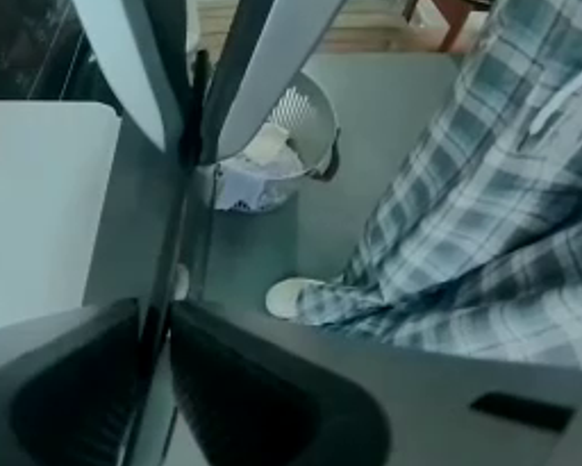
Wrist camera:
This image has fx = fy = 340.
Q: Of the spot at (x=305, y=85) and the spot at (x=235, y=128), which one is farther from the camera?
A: spot at (x=305, y=85)
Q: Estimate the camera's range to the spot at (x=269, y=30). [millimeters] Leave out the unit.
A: 98
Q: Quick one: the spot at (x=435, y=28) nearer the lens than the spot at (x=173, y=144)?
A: No.
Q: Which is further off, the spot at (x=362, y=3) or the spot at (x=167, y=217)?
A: spot at (x=362, y=3)
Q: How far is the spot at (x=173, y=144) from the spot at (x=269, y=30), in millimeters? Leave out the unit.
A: 56
